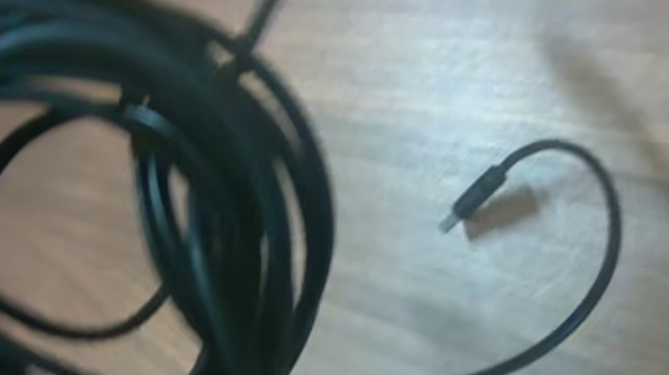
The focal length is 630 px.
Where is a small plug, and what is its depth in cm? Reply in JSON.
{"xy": [490, 182], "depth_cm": 24.3}
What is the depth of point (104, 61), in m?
0.09
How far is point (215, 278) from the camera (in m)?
0.10
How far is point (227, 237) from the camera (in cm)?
10.3
